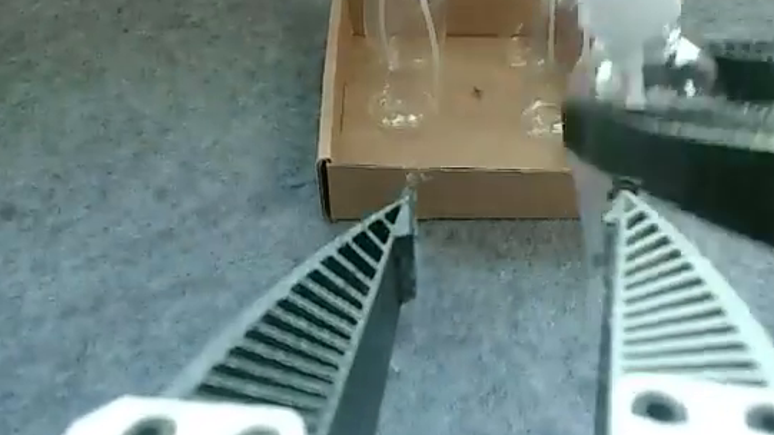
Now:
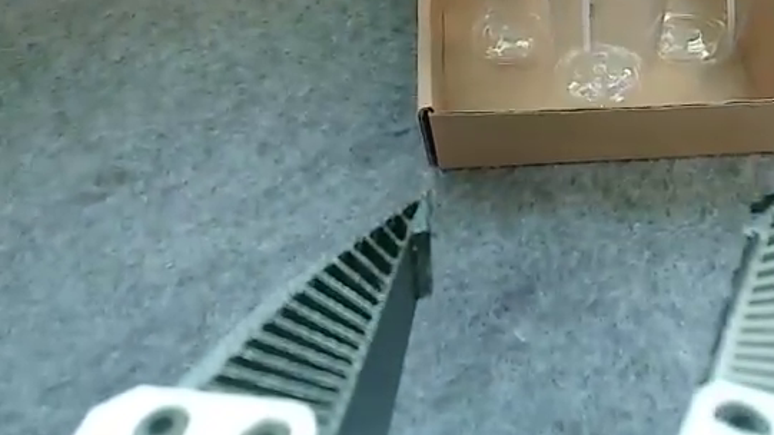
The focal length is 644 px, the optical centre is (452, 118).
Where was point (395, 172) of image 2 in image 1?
[289, 221]
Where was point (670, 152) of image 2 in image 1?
[533, 213]
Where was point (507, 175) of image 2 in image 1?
hidden
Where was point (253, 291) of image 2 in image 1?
[139, 323]
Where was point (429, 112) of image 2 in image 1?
[328, 162]
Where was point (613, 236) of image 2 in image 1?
[482, 282]
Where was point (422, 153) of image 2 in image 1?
[316, 203]
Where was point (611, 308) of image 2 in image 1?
[477, 343]
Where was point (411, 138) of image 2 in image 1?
[306, 191]
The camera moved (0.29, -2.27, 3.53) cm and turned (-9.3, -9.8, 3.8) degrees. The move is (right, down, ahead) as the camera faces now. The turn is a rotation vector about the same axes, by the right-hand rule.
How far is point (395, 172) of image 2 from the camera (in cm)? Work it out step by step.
Match in image 1: (289, 221)
Lens distortion: small
With the camera's turn undone = (289, 221) rotated by (9.3, 9.8, -3.8) degrees = (407, 121)
Shift in y = 121 - 172 = -51 px
Pixels from centre = 121 - 118 = 3 px
Depth = (focal length * move down - pixels from centre * move ahead) / shift = (644 * (-2.27) - 3 * 3.53) / (-51) = (-1461.88 - 10.59) / (-51) = -1472.47 / (-51) = 28.9 cm
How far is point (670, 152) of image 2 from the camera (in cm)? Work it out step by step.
Match in image 1: (533, 213)
Lens distortion: small
With the camera's turn undone = (533, 213) rotated by (9.3, 9.8, -3.8) degrees = (650, 100)
Shift in y = 100 - 152 = -52 px
Pixels from centre = 100 - 118 = -18 px
Depth = (focal length * move down - pixels from centre * move ahead) / shift = (644 * (-2.27) - (-18) * 3.53) / (-52) = (-1461.88 - (-63.54)) / (-52) = -1398.34 / (-52) = 26.9 cm
